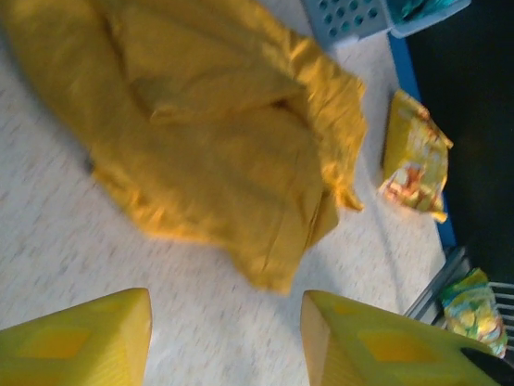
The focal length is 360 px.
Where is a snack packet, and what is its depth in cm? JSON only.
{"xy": [414, 154], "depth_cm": 45.1}
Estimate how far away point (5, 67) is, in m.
0.21
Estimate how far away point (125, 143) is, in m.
0.21
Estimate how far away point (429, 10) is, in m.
0.41
